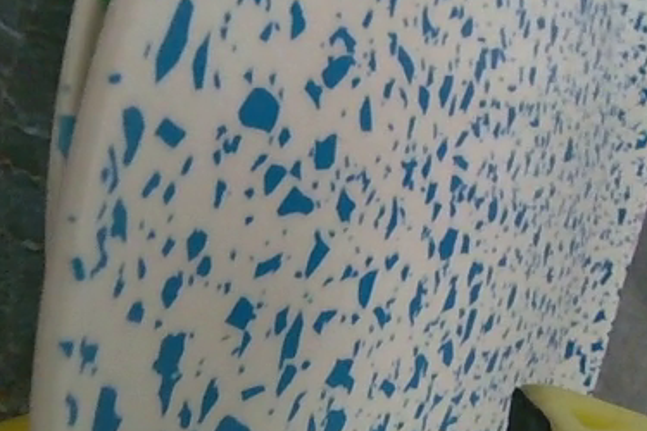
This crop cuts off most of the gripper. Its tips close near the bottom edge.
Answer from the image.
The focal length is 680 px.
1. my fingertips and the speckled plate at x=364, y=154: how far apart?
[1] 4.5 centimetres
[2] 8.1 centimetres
[1] 4.5 centimetres
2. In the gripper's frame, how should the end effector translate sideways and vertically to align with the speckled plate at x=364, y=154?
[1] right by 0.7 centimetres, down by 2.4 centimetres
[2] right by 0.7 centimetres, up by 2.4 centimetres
[2] right by 0.7 centimetres, up by 2.4 centimetres
